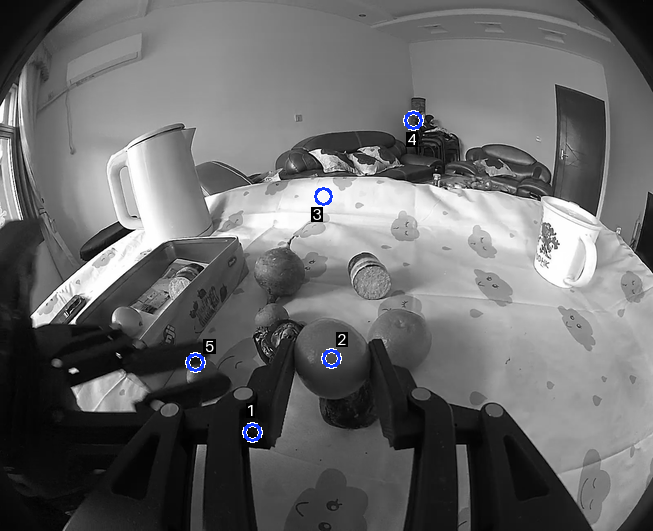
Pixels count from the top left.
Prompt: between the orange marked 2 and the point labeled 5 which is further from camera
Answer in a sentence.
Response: My answer is the point labeled 5.

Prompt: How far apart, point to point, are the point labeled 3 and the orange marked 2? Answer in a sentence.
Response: It comes to 37.1 cm.

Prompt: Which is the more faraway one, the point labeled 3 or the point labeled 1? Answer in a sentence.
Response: I think the point labeled 3.

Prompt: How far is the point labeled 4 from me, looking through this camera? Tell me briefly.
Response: Close to 367.8 cm.

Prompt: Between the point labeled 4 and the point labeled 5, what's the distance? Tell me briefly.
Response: Somewhere around 488.9 cm.

